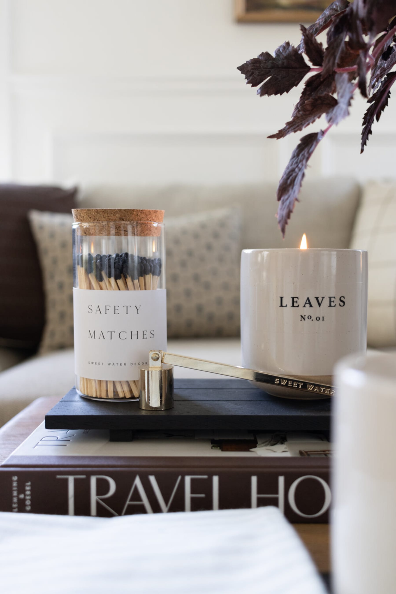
* **the ceramic candle vessel at pixel (302, 311) distance from lens:** 457 millimeters.
* **required jaw opening for the ceramic candle vessel at pixel (302, 311):** 82 millimeters.
* **the glass match jar grasp width:** 58 millimeters.
* **true length of the glass match jar:** 123 millimeters.
* **d(the black wooden tray at pixel (195, 412), the glass match jar at pixel (117, 299)):** 87 millimeters.
* **measured depth of the black wooden tray:** 446 millimeters.
* **depth to the glass match jar:** 469 millimeters.
